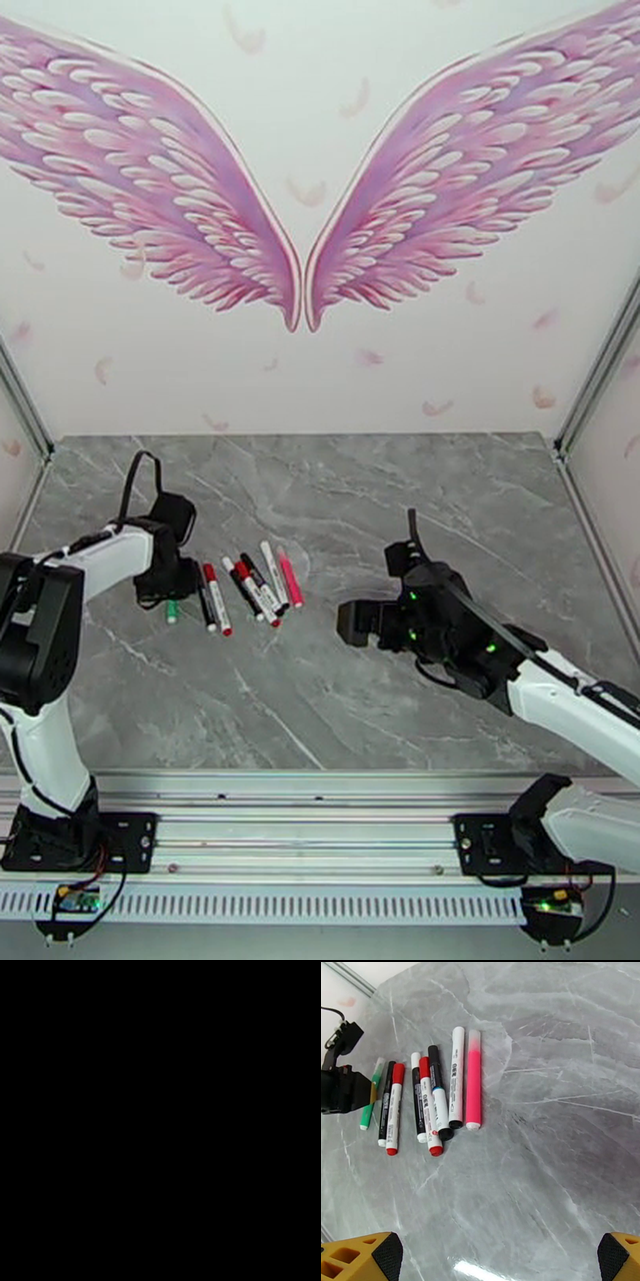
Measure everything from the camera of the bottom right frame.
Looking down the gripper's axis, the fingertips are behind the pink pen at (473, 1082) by 19.8 cm.
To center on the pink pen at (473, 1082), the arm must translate left.
